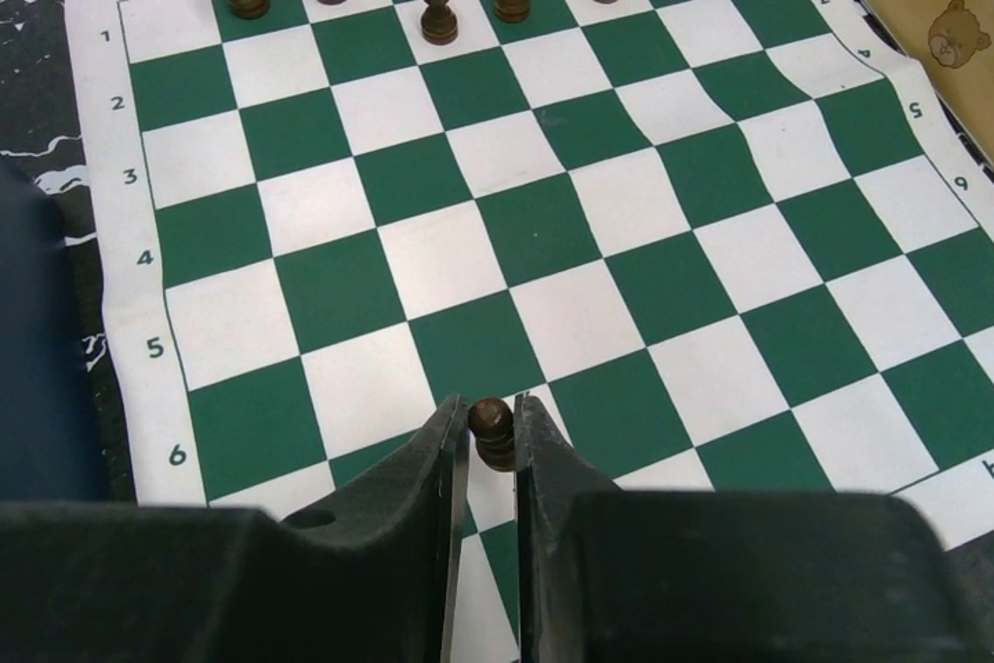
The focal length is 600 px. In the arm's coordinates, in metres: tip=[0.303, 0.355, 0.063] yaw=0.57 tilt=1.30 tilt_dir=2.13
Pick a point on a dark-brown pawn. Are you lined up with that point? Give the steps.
Dark-brown pawn: pixel (489, 417)
Going straight down, the gripper lands at: (490, 408)
Gap right in the image ~ 0.000 m
Gap up in the image ~ -0.006 m
Image right, in the arm's axes = (cos(yaw), sin(yaw)) = (cos(0.57), sin(0.57)) = (0.842, 0.540)
Image up, in the arm's axes = (-sin(yaw), cos(yaw)) = (-0.540, 0.842)
Move = gap right * image right + gap up * image up = 0.000 * (0.842, 0.540) + (-0.006) * (-0.540, 0.842) = (0.003, -0.005) m
Goal = tip + move = (0.303, 0.355) + (0.003, -0.005) = (0.306, 0.350) m
Length of the move = sqrt(0.003**2 + (-0.005)**2) = 0.006 m
Lined up (within 0.02 m)? 0.006 < 0.02, so yes
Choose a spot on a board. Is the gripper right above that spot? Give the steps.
Board: pixel (639, 210)
Going straight down, the gripper lands at: (490, 408)
Gap right in the image ~ 0.056 m
Gap up in the image ~ 0.091 m
Image right, in the arm's axes = (cos(yaw), sin(yaw)) = (cos(0.57), sin(0.57)) = (0.842, 0.540)
Image up, in the arm's axes = (-sin(yaw), cos(yaw)) = (-0.540, 0.842)
Move = gap right * image right + gap up * image up = 0.056 * (0.842, 0.540) + 0.091 * (-0.540, 0.842) = (-0.002, 0.107) m
Goal = tip + move = (0.303, 0.355) + (-0.002, 0.107) = (0.301, 0.462) m
Length of the move = sqrt((-0.002)**2 + 0.107**2) = 0.107 m
Lined up (within 0.02 m)? 0.107 >= 0.02, so no
